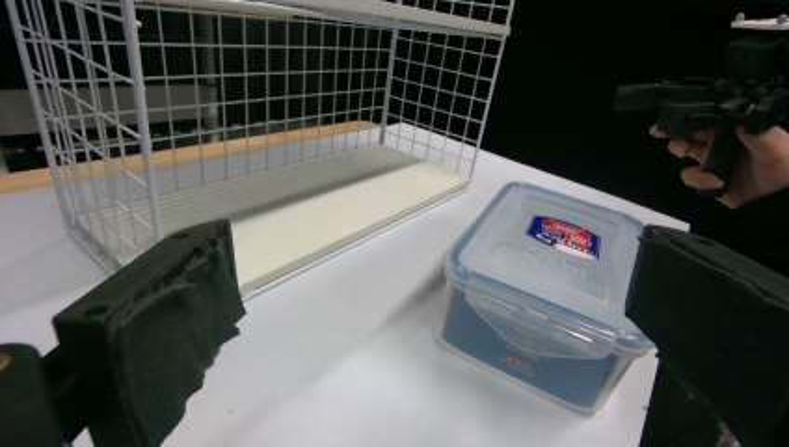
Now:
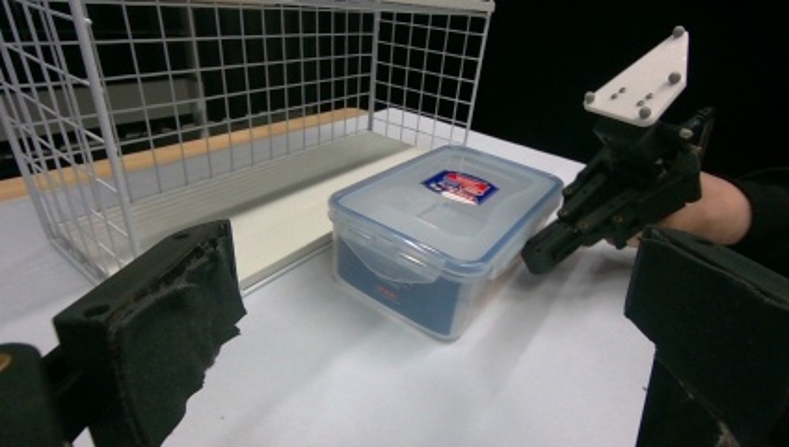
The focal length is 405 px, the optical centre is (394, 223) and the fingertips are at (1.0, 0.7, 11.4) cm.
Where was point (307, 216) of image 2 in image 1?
[320, 223]
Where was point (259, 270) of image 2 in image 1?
[271, 271]
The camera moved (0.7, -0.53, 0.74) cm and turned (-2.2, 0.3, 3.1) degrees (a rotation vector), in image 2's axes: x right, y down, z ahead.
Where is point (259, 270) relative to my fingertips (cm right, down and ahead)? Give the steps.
In image 1: (271, 271)
Lens distortion: small
Without the rotation = (271, 271) rotated by (2.2, -0.3, -3.1) degrees = (272, 262)
Shift in x = 272 − 259 = 13 px
Pixels from centre = 272 − 394 = -122 px
Depth = (focal length × move right − pixels from centre × move ahead) / shift = (405 × 0.7 − (-122) × 0.74) / 13 = (283.5 − (-90.28)) / 13 = 373.78 / 13 = 28.8 cm
Right of the camera = (x − centre x) × depth / focal length = (259 − 394) × 28.8 / 405 = -9.6 cm
Down from the camera = (y − centre y) × depth / focal length = (270 − 223) × 28.8 / 405 = 3.3 cm
From the fingertips = (right, down, depth) − fingertips = (-9.6, 3.3, 28.8) − (1.0, 0.7, 11.4) = (-10.6, 2.6, 17.4) cm
Would the fingertips close on that exact spot? no
